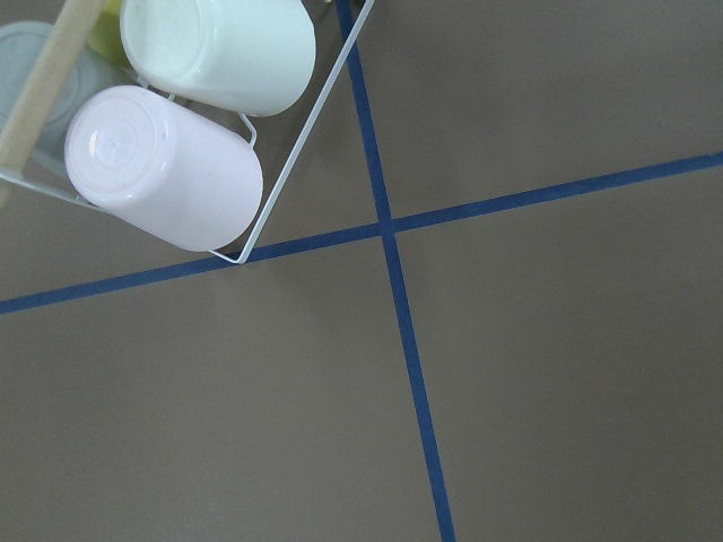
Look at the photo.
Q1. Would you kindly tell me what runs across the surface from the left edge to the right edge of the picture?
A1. A blue line

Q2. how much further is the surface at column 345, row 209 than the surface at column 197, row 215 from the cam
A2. 123 mm

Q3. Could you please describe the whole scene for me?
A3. Several pale, rounded containers that look like cups lie in a white wire rack at the upper left, with a blurry light-brown bar in front of them. The rest of the view is a plain grey-brown surface crossed by two dark blue lines. Most of that surface is empty.

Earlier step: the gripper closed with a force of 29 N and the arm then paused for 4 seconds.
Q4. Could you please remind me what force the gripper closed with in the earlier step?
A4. The gripper closed with a force of 29 N.

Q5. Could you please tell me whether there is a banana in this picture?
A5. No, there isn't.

